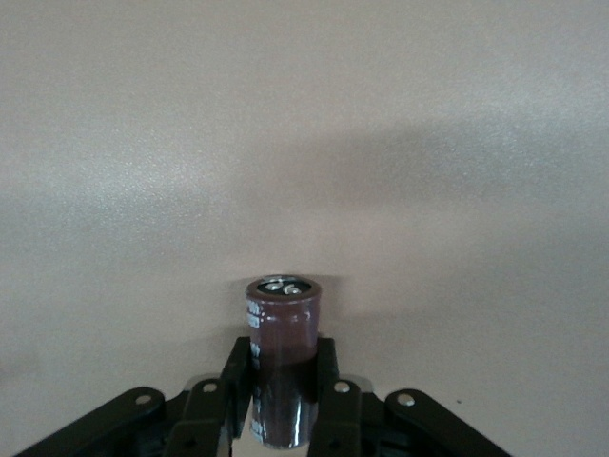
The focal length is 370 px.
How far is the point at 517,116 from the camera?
147mm

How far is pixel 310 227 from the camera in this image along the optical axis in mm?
155

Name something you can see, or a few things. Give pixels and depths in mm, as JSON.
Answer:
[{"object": "dark brown cylindrical capacitor", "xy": [283, 343], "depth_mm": 132}]

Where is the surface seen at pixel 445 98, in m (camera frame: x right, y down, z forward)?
(0.055, -0.053, 0.146)

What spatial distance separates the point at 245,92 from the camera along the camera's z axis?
14.7 centimetres

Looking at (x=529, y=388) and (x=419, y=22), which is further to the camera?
(x=529, y=388)

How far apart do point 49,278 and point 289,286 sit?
0.109 metres

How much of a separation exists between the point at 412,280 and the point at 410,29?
0.101 metres

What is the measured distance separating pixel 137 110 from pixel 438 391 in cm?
17.7

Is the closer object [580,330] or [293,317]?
[293,317]

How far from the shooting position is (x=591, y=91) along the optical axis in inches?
5.69

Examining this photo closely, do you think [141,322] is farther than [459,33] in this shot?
Yes

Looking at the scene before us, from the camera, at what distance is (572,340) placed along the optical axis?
16.1cm

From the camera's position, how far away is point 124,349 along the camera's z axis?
0.166 meters

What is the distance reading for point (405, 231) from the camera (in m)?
0.155

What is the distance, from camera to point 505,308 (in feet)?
0.522

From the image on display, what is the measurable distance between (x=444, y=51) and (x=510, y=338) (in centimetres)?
12.4

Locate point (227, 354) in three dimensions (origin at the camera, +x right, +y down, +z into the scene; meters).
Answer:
(-0.036, 0.055, 0.165)
